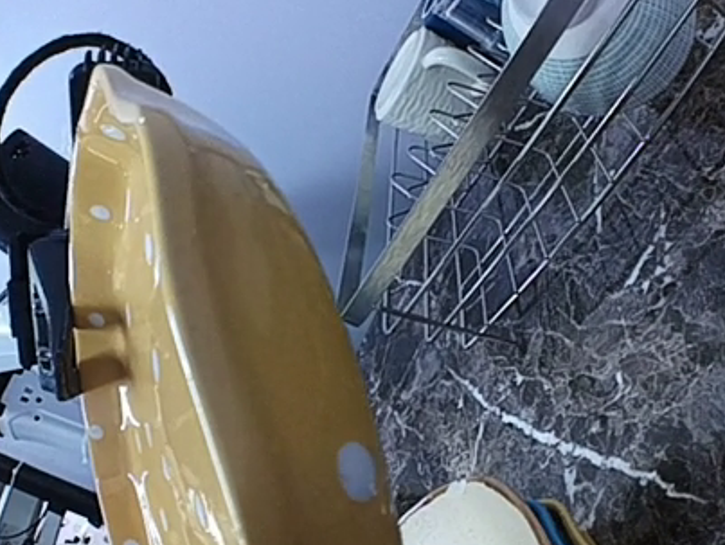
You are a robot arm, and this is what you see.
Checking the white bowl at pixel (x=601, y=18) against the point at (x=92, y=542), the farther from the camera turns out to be the point at (x=92, y=542).
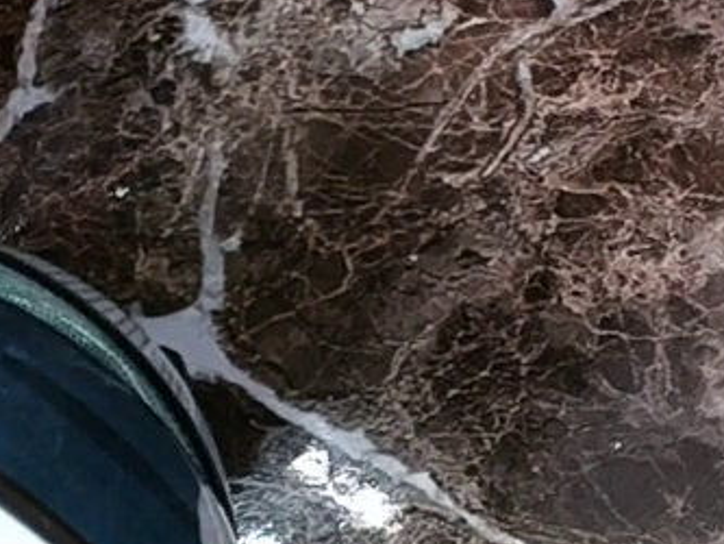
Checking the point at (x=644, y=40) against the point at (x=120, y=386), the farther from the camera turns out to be the point at (x=644, y=40).
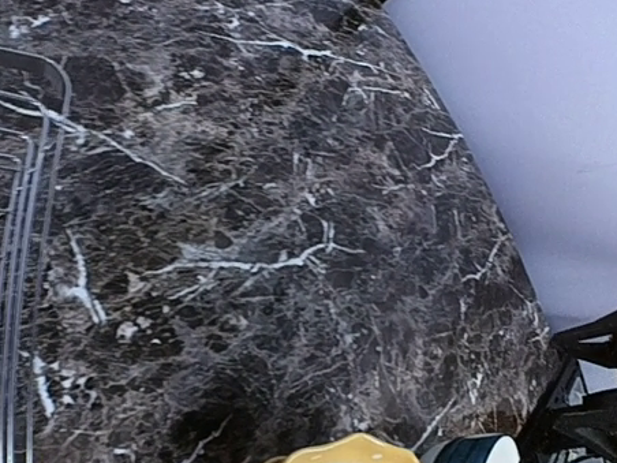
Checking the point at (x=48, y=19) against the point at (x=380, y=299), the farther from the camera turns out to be the point at (x=380, y=299).
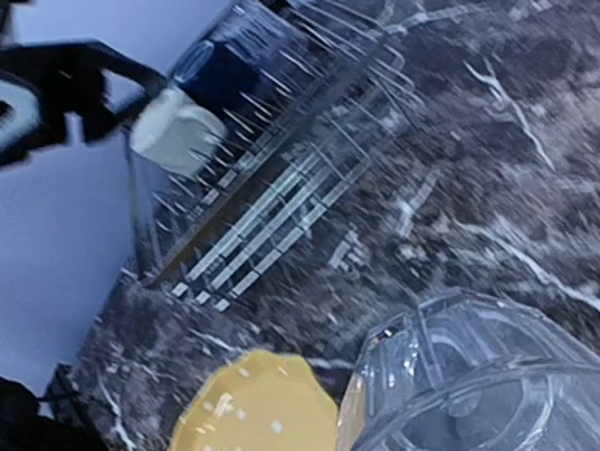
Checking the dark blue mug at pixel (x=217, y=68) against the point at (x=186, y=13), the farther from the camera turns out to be the point at (x=186, y=13).
